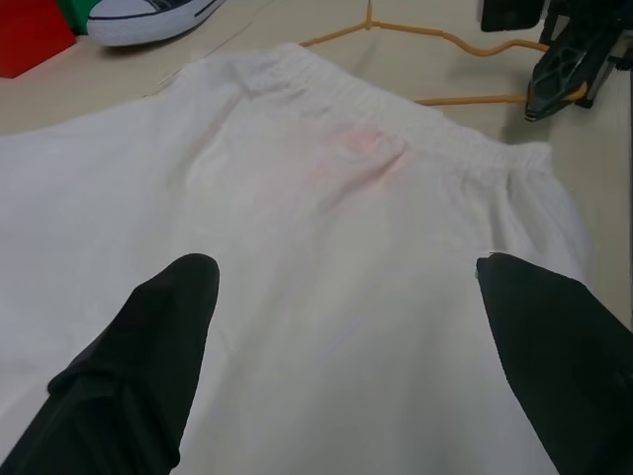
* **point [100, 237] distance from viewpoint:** 22.6 cm
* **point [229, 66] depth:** 33.4 cm
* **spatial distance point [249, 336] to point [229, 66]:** 25.6 cm
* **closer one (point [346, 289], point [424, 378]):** point [424, 378]
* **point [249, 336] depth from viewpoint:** 17.2 cm
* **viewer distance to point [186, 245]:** 21.3 cm
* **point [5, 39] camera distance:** 41.0 cm
